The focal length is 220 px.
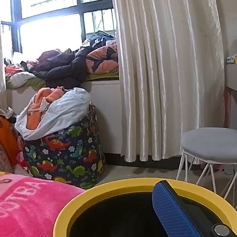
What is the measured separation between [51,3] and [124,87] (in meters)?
1.70

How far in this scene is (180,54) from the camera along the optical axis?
4.327 ft

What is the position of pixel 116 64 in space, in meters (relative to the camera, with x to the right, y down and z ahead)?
(-0.008, -0.378, 1.530)

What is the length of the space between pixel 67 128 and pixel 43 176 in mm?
391

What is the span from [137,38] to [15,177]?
110.2cm

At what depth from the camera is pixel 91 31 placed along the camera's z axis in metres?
2.29

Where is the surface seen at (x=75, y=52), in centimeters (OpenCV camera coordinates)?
(-33.7, -54.4, 174.8)

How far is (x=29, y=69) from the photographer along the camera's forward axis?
187.5 cm

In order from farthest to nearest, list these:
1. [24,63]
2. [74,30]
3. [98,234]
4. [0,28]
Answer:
[74,30] > [24,63] > [0,28] > [98,234]

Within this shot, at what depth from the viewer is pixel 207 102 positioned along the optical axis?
129.2cm

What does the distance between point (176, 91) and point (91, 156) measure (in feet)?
2.23

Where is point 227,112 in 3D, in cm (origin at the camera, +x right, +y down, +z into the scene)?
(72.7, -3.9, 134.3)

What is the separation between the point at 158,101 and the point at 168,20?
520 millimetres

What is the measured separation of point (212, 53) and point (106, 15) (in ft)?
4.56

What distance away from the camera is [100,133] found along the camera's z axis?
5.488ft

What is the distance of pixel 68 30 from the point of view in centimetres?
233.2

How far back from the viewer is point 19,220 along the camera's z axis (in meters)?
0.32

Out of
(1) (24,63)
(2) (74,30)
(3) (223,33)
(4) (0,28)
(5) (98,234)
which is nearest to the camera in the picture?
(5) (98,234)

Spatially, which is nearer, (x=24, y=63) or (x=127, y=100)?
(x=127, y=100)

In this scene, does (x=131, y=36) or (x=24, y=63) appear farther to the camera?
(x=24, y=63)

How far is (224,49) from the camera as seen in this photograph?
131.2 cm

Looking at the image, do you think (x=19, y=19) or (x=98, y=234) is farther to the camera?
(x=19, y=19)

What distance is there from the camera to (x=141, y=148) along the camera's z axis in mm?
1462
